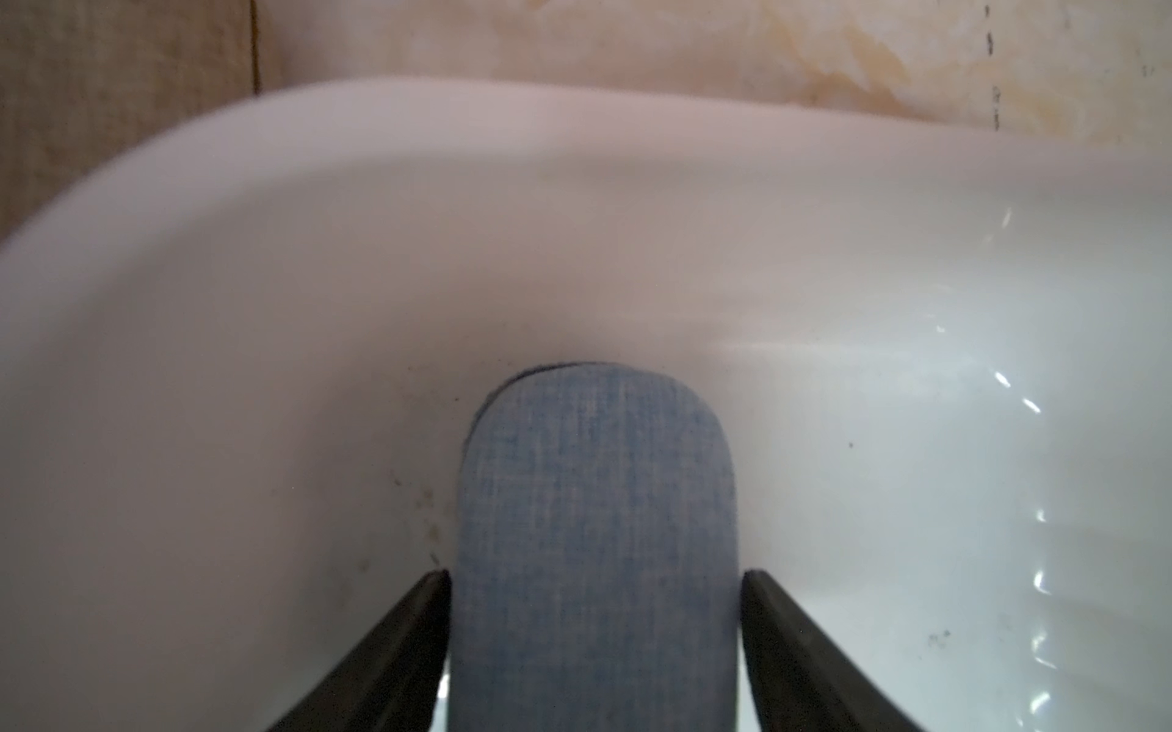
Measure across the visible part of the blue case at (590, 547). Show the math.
True size ~ 5.6 cm
Opposite edges: (457, 546), (738, 550)
Size in the image = sqrt((738 - 457)**2 + (550 - 546)**2) = 281 px
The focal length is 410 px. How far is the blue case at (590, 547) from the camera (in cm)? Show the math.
Distance = focal length * true size / size in the image = 410 * 5.6 / 281 = 8.2 cm
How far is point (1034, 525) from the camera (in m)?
0.127
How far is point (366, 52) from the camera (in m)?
0.106
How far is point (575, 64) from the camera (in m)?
0.116
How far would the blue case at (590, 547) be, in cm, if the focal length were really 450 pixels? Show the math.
Distance = focal length * true size / size in the image = 450 * 5.6 / 281 = 9.0 cm
